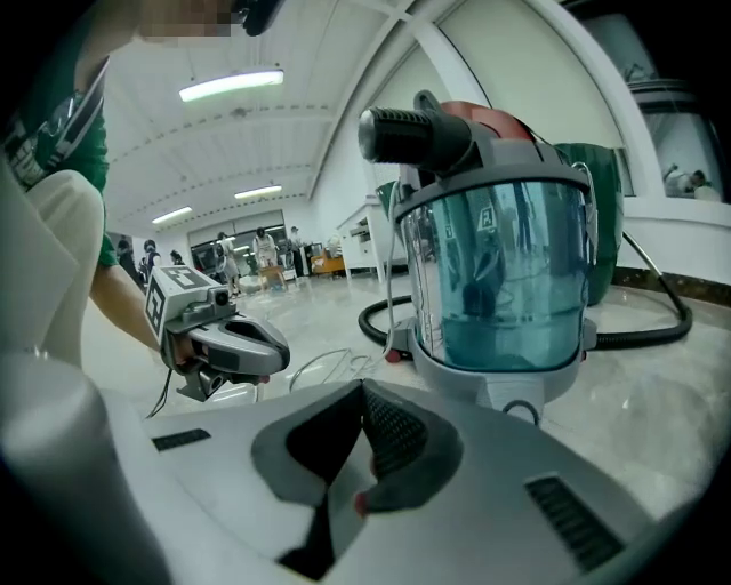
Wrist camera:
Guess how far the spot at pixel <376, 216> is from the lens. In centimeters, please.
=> 153.9cm
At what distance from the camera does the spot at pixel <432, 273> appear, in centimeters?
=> 21.6cm
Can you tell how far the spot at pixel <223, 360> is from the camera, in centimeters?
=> 13.3cm
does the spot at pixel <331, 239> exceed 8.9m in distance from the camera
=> no
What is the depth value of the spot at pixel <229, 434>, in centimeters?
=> 4.1cm
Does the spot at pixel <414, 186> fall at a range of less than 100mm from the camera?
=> no
